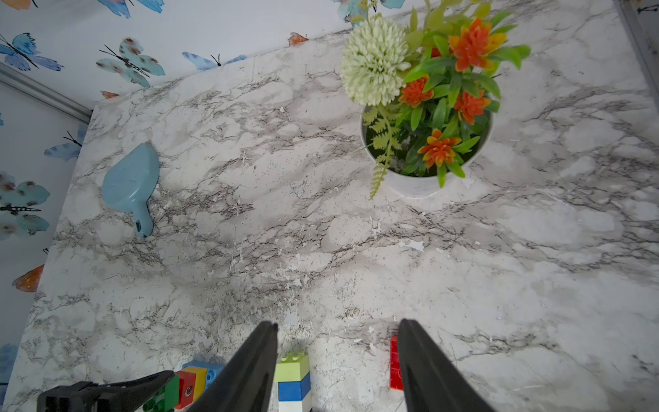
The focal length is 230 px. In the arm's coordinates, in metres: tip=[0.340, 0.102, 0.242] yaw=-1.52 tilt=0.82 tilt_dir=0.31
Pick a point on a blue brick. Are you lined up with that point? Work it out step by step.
Blue brick: at (293, 391)
Where the gripper would land, going straight down: (379, 301)
Error right in the image ≈ -0.105 m
Error up in the image ≈ -0.095 m
Image right, in the arm's axes = (cos(yaw), sin(yaw)) = (cos(-1.52), sin(-1.52)) = (0.051, -0.999)
Image up, in the arm's axes = (-sin(yaw), cos(yaw)) = (0.999, 0.051)
Move = error right × image right + error up × image up = -0.105 × (0.051, -0.999) + (-0.095) × (0.999, 0.051) = (-0.100, 0.100) m
Goal = tip + move = (0.340, 0.102) + (-0.100, 0.100) = (0.240, 0.202) m
Distance to move = √((-0.100)² + 0.100²) = 0.141 m
Lined up (within 0.02 m)? 0.141 ≥ 0.02, so no
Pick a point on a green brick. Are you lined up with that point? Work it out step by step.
Green brick: at (291, 369)
Where the gripper would land, going straight down: (379, 301)
Error right in the image ≈ -0.109 m
Error up in the image ≈ -0.075 m
Image right, in the arm's axes = (cos(yaw), sin(yaw)) = (cos(-1.52), sin(-1.52)) = (0.051, -0.999)
Image up, in the arm's axes = (-sin(yaw), cos(yaw)) = (0.999, 0.051)
Move = error right × image right + error up × image up = -0.109 × (0.051, -0.999) + (-0.075) × (0.999, 0.051) = (-0.080, 0.105) m
Goal = tip + move = (0.340, 0.102) + (-0.080, 0.105) = (0.260, 0.207) m
Distance to move = √((-0.080)² + 0.105²) = 0.132 m
Lined up (within 0.02 m)? 0.132 ≥ 0.02, so no
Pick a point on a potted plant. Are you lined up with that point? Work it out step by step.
Potted plant: at (417, 72)
Where the gripper would land, going straight down: (379, 301)
Error right in the image ≈ 0.052 m
Error up in the image ≈ 0.157 m
Image right, in the arm's axes = (cos(yaw), sin(yaw)) = (cos(-1.52), sin(-1.52)) = (0.051, -0.999)
Image up, in the arm's axes = (-sin(yaw), cos(yaw)) = (0.999, 0.051)
Move = error right × image right + error up × image up = 0.052 × (0.051, -0.999) + 0.157 × (0.999, 0.051) = (0.159, -0.044) m
Goal = tip + move = (0.340, 0.102) + (0.159, -0.044) = (0.499, 0.058) m
Distance to move = √(0.159² + (-0.044)²) = 0.165 m
Lined up (within 0.02 m)? 0.165 ≥ 0.02, so no
